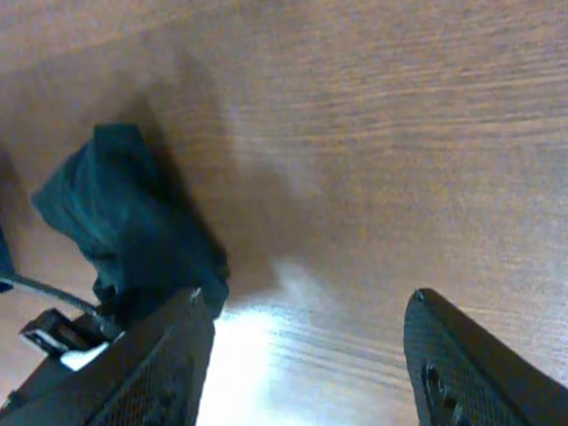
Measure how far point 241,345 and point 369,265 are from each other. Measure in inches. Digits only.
6.1
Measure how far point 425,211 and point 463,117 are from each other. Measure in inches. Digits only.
2.3
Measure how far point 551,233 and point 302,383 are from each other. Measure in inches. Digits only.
8.9
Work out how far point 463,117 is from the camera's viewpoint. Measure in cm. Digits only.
22.6
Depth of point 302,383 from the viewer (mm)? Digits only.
352
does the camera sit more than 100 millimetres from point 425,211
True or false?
True.
